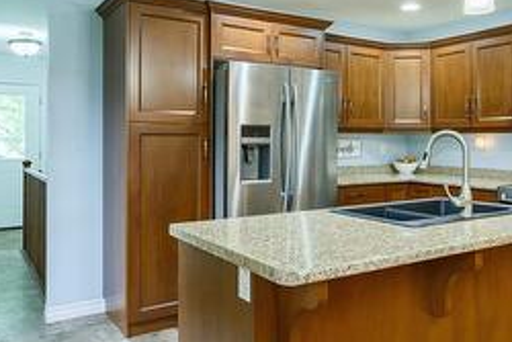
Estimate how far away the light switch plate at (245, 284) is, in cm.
163.1
